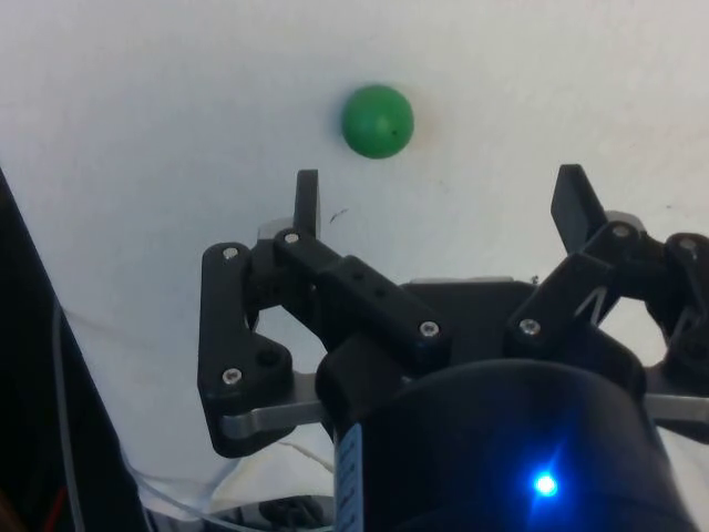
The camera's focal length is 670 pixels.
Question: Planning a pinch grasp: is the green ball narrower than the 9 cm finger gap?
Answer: yes

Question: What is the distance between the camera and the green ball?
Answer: Depth: 38.9 cm.

